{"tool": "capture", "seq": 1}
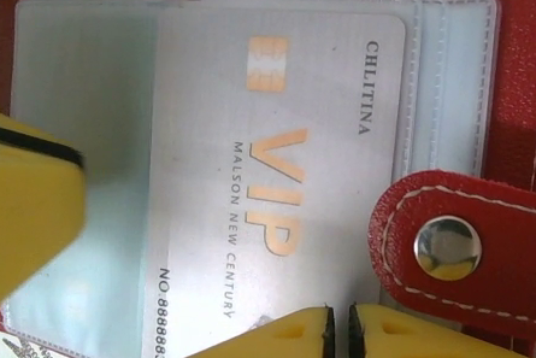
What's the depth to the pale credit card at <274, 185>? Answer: Maybe 0.097 metres.
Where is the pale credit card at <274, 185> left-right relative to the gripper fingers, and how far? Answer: Maybe 0.014 metres to the left.
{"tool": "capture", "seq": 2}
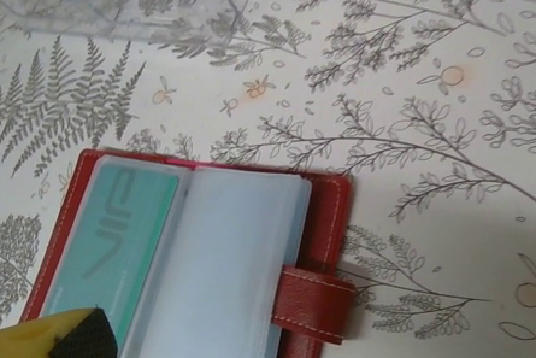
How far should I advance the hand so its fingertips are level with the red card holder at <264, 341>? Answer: Approx. 0.054 metres.
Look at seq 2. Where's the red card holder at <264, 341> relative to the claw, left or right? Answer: Pretty sure it's left.
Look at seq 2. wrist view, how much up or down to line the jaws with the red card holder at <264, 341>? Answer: Shift 0.062 metres down to line up.
